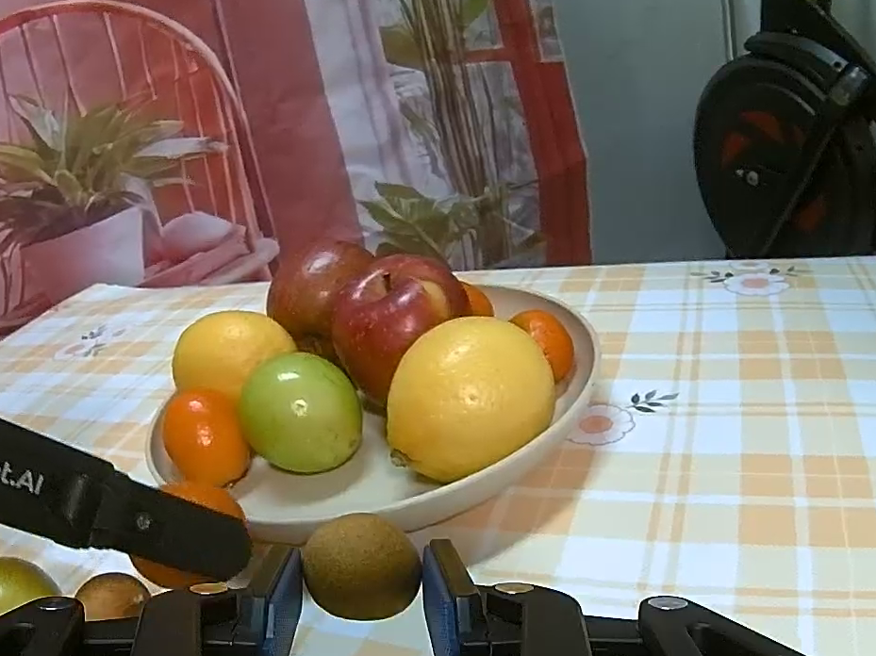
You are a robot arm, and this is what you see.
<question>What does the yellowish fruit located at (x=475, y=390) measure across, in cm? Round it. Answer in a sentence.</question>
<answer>The yellowish fruit located at (x=475, y=390) is approximately 6 centimeters in width.</answer>
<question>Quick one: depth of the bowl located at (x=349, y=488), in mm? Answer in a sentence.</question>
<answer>In this image, the depth of the bowl located at (x=349, y=488) is roughly 268 millimeters.</answer>
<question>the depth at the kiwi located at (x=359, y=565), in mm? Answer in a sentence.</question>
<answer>Along the camera's viewing axis, the kiwi located at (x=359, y=565) is 137 millimeters out.</answer>
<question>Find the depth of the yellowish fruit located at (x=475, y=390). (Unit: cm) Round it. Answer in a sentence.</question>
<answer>The yellowish fruit located at (x=475, y=390) has a depth from the camera of 23 centimeters.</answer>
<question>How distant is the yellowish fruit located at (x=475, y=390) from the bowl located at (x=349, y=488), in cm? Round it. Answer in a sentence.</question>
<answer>The real-world distance between the bowl located at (x=349, y=488) and the yellowish fruit located at (x=475, y=390) is approximately 7 centimeters.</answer>
